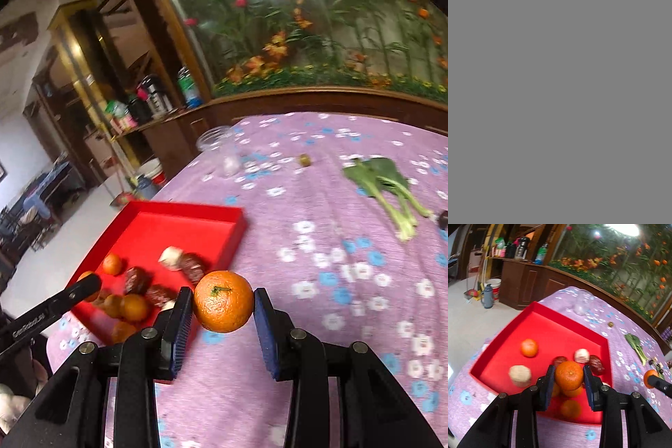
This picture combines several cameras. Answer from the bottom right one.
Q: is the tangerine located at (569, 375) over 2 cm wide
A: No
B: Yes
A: B
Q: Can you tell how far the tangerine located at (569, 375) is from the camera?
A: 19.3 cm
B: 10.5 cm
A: B
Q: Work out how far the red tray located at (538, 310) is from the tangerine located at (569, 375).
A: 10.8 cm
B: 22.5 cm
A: B
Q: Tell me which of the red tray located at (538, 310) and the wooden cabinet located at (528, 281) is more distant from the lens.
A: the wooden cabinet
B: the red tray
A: A
